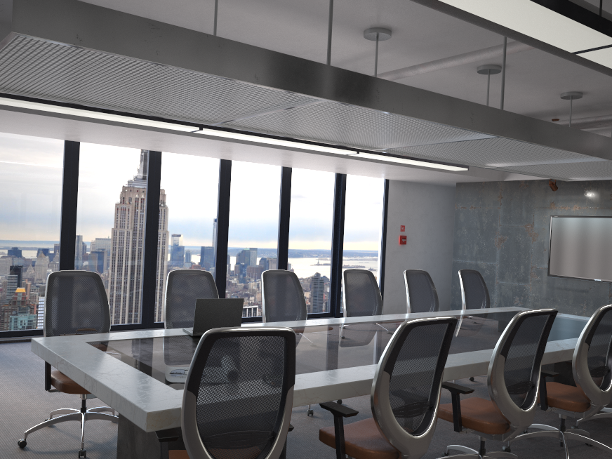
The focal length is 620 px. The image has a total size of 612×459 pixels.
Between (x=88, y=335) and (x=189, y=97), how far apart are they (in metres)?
1.84

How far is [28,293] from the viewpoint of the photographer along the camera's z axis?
7.82 metres

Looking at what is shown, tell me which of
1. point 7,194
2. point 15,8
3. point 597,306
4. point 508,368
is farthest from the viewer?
point 597,306

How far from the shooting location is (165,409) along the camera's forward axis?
2698 millimetres

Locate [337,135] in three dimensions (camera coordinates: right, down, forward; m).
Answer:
(0.25, -0.74, 4.94)

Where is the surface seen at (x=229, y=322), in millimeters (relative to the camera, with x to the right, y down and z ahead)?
(-567, 686, 4586)

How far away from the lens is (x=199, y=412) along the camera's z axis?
2.60 m

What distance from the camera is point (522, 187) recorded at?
1027 cm

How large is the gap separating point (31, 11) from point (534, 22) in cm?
205

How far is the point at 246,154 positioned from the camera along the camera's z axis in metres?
8.49

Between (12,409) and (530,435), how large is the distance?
4.03 metres

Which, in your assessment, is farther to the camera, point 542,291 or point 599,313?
point 542,291

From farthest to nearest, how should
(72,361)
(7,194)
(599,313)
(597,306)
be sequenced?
(597,306), (7,194), (599,313), (72,361)

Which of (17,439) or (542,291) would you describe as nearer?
(17,439)

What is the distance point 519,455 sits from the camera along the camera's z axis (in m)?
4.51

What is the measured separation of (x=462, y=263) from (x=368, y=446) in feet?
27.5

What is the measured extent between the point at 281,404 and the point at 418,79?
5.34 metres

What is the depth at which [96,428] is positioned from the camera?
4642 millimetres

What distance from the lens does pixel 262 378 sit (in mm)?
2674

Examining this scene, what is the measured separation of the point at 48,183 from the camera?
26.0 ft

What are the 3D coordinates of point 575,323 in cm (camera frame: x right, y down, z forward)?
(271, 94, 626)

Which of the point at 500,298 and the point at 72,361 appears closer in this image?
the point at 72,361

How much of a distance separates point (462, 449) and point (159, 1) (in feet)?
13.5
